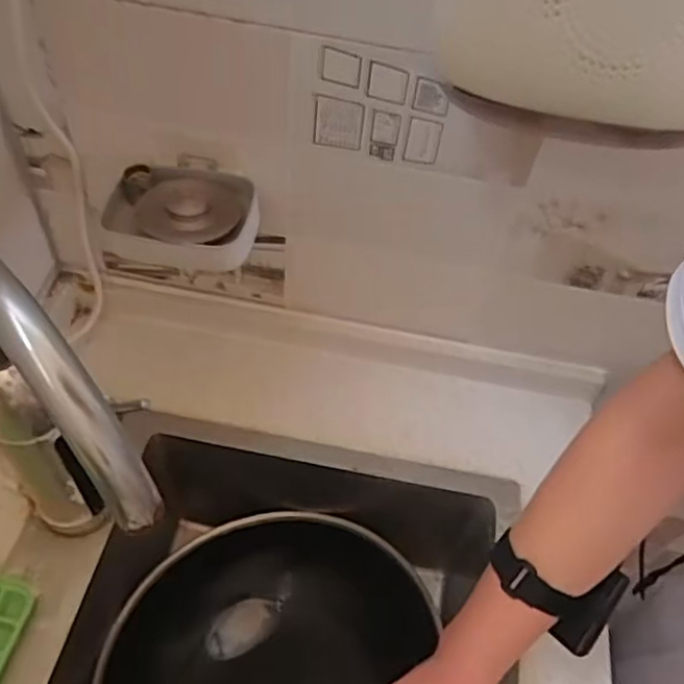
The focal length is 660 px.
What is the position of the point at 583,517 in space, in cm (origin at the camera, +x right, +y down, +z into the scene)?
(16.1, 11.8, 43.9)

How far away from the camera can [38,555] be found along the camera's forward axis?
0.575 meters

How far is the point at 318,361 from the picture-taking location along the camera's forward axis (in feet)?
2.377

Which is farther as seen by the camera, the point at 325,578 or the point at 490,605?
the point at 325,578

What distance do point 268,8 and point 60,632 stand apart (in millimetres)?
570

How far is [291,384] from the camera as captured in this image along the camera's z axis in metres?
0.737

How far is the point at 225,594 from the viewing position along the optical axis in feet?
2.310

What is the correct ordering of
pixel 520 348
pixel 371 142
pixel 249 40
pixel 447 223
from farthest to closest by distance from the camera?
pixel 520 348 > pixel 447 223 > pixel 371 142 > pixel 249 40

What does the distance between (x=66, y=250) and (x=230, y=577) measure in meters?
0.393

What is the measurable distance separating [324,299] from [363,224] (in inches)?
4.21

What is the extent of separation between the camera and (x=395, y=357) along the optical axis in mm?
715

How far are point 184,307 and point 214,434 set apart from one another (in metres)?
0.151

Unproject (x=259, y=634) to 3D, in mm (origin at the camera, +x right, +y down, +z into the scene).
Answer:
(-91, 322, 723)

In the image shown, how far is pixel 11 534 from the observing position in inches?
23.60

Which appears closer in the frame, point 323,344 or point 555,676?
point 555,676

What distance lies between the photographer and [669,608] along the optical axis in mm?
566

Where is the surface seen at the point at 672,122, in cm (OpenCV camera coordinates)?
(19.3, -12.8, 38.3)

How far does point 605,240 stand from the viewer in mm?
563

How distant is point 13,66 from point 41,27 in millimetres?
46

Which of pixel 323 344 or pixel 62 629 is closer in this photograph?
pixel 62 629

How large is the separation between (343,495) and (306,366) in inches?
5.89

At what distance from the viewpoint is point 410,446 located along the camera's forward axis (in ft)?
2.216

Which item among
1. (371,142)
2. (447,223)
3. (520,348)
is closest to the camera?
(371,142)
